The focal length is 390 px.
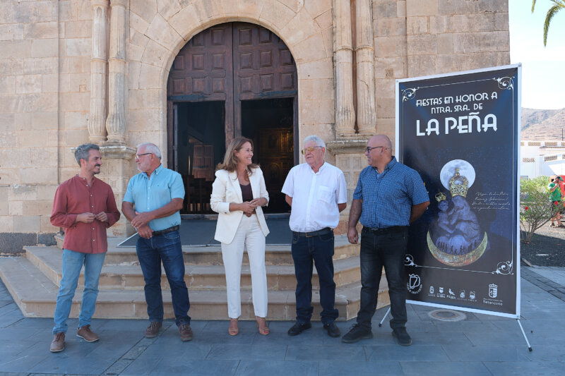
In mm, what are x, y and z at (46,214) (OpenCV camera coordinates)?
(-4309, 489, 7125)

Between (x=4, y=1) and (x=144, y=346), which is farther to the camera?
(x=4, y=1)

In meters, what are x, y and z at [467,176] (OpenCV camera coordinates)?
(1.80, -0.11, 3.80)

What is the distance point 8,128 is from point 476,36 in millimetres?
8407

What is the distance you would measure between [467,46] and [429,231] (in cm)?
407

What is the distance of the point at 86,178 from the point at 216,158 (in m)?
8.10

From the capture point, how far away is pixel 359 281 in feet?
16.9

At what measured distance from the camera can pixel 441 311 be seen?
15.1 feet

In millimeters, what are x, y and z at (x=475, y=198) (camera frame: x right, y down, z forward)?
(1868, 102, 3777)

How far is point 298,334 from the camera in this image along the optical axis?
3.88m

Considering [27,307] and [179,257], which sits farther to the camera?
[27,307]

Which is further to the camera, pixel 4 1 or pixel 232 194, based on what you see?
pixel 4 1

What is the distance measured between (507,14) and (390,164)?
15.1ft

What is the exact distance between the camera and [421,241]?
4.04 meters

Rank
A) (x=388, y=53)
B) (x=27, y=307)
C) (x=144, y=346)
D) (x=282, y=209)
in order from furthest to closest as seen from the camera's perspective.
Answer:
(x=282, y=209), (x=388, y=53), (x=27, y=307), (x=144, y=346)

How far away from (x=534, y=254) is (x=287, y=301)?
6.92 m

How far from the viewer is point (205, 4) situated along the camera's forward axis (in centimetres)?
697

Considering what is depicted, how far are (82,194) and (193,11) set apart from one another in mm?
4577

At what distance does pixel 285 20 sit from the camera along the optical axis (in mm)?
6828

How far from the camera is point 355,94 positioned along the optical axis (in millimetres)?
6492

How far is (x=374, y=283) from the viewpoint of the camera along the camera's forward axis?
150 inches

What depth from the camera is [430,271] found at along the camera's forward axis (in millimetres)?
3996

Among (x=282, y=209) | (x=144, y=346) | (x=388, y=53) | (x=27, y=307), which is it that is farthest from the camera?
(x=282, y=209)
